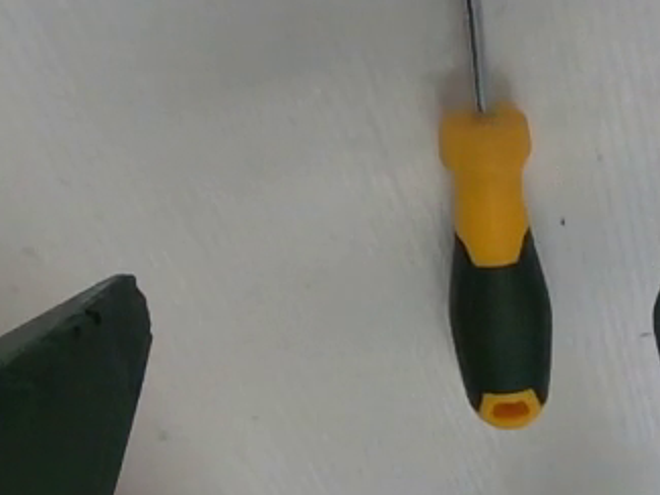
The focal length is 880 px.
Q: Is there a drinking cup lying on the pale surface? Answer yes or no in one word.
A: No
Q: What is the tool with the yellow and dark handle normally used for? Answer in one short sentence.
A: It is used for turning screws.
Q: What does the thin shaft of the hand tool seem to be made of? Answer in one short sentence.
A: It seems to be made of metal.
Q: How far does the screwdriver near (496,262) lie from the point of view of this shot (mm)?
A: around 263 millimetres
